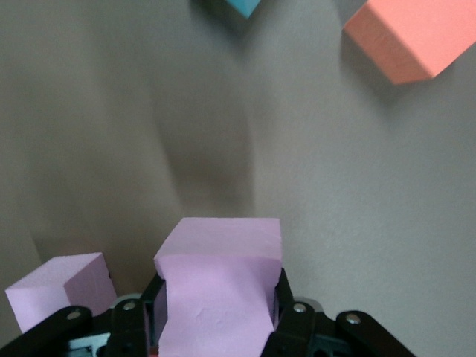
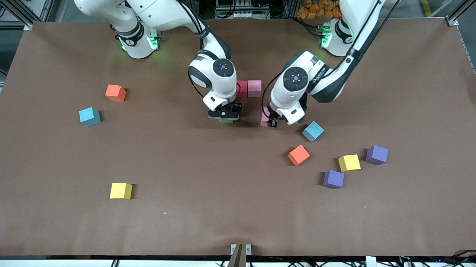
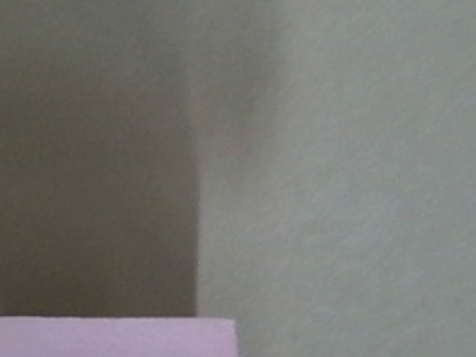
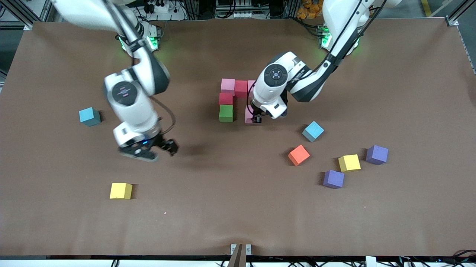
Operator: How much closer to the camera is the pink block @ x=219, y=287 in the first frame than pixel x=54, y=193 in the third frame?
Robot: 89 mm
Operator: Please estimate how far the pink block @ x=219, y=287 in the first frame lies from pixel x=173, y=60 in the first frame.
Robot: around 192 mm
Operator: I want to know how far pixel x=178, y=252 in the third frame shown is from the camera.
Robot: around 232 mm
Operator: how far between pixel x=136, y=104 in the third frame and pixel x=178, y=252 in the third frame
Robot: around 50 mm
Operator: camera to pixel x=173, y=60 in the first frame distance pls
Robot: around 243 mm
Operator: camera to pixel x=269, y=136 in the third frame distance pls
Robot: around 225 mm
